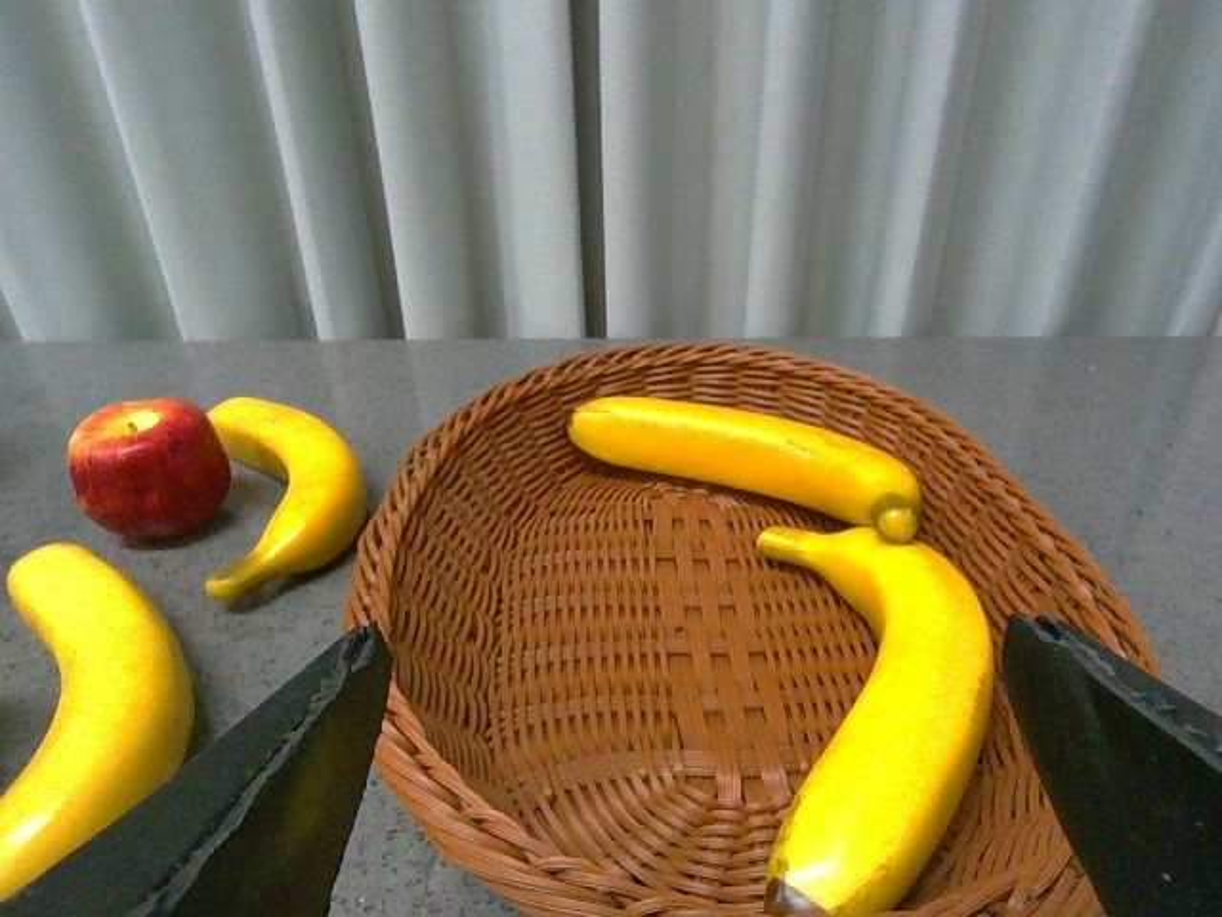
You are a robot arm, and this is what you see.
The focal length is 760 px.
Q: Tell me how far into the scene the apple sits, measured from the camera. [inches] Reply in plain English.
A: The depth is 14.2 in.
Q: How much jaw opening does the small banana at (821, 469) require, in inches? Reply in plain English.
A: About 1.6 in, judging by the image.
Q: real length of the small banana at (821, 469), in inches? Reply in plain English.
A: close to 6.9 in
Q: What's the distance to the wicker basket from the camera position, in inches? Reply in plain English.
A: 11.3 in.
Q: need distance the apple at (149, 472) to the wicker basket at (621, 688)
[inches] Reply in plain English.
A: Around 9.8 in.
